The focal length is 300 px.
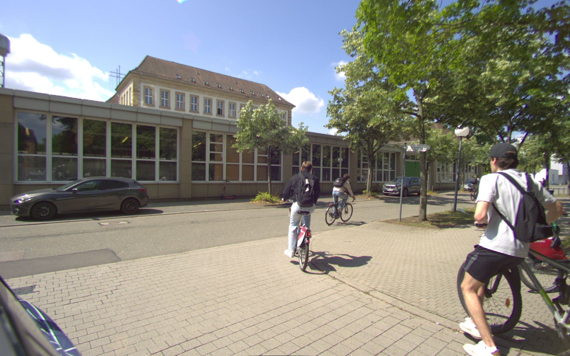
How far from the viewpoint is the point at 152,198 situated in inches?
633

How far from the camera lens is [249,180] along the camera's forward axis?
20.2 m

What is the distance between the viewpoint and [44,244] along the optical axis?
24.0ft

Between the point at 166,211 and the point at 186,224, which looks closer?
the point at 186,224

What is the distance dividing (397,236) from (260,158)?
1328 cm

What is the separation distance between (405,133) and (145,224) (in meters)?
16.0

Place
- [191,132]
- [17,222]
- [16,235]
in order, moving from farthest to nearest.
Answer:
[191,132]
[17,222]
[16,235]

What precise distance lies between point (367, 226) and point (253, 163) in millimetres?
10744

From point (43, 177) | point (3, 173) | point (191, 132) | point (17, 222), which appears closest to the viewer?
point (17, 222)

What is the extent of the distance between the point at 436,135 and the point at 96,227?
28.3 m

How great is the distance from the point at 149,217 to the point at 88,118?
5764mm

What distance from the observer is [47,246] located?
23.2ft

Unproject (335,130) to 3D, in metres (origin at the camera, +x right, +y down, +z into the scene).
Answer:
(3.45, -2.84, 18.81)

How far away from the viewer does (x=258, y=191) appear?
20.4 meters

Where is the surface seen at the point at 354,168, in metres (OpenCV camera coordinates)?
(6.59, -0.71, 26.29)

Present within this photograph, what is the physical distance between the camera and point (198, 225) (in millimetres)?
10454

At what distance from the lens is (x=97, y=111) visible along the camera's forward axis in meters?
14.1

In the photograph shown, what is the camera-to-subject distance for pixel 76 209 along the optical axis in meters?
10.7

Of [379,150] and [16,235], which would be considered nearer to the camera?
[16,235]

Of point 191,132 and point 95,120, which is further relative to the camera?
point 191,132

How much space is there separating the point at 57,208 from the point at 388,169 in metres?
27.7

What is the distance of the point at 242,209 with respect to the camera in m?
16.2

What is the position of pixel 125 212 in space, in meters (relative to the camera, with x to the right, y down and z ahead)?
(-6.19, 1.38, 11.81)
